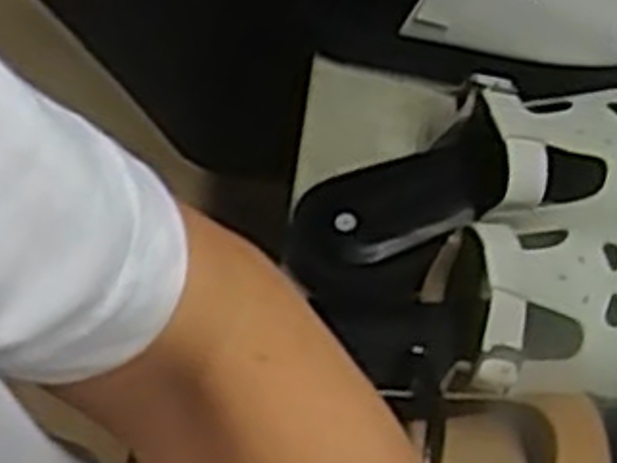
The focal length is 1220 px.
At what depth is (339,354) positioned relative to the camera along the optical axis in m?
0.33

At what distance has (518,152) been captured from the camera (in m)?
0.62

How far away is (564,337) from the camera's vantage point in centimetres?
58.5

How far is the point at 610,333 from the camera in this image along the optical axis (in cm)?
60.0

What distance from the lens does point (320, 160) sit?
731 mm

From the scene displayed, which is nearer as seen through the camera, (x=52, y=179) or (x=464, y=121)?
(x=52, y=179)

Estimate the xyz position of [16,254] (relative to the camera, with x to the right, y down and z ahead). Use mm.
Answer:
(-59, 5, 255)

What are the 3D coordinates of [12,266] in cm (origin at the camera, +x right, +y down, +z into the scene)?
(-6.0, 0.7, 25.5)

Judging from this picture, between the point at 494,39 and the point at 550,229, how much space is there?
140mm

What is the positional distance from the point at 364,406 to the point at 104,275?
8.4cm

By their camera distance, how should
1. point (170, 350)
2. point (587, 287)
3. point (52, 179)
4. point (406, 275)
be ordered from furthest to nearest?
point (406, 275) > point (587, 287) > point (170, 350) > point (52, 179)

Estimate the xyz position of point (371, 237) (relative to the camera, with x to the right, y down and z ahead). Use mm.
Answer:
(35, 3, 664)

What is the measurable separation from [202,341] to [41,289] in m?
0.06

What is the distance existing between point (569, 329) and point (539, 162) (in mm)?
92

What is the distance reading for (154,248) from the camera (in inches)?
11.31

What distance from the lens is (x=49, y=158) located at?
259mm

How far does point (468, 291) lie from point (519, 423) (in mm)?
101

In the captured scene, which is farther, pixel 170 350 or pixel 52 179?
pixel 170 350

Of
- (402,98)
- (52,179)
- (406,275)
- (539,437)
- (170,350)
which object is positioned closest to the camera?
(52,179)

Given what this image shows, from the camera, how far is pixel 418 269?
66.3cm

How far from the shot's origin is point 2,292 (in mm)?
256
